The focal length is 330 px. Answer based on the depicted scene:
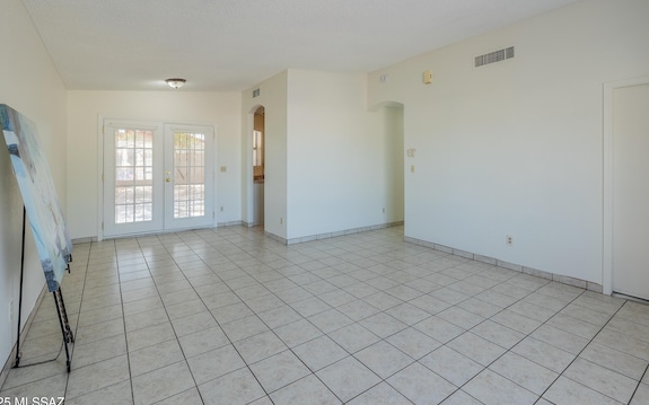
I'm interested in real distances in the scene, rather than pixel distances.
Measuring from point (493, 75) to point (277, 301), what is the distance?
3.79m

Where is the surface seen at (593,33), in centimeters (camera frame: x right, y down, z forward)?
(273, -172, 322)

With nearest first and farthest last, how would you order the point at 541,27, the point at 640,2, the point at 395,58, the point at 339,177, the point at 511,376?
the point at 511,376
the point at 640,2
the point at 541,27
the point at 395,58
the point at 339,177

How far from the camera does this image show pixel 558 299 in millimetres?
3207

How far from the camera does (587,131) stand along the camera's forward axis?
3319 millimetres

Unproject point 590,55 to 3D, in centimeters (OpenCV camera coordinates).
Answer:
(273, -150, 325)

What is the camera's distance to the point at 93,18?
3173 mm

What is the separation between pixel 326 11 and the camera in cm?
328

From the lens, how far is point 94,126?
19.0 feet

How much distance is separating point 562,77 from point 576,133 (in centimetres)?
63

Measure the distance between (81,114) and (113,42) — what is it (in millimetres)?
2674

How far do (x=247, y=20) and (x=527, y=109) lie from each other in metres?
3.32

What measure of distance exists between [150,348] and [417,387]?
193 centimetres

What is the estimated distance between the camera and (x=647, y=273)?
10.2 feet

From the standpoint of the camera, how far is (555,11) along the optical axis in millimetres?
3442

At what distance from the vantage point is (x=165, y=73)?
16.5 ft

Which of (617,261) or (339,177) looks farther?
(339,177)

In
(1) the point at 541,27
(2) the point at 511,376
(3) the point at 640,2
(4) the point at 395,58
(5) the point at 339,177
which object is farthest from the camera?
(5) the point at 339,177

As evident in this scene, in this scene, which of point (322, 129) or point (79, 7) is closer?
point (79, 7)

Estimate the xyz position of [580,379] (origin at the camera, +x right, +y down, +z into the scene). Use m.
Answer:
(1.61, 1.11, 2.03)

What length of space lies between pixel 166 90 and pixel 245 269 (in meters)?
4.07

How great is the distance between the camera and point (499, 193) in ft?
13.7

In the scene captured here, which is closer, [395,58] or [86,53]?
[86,53]
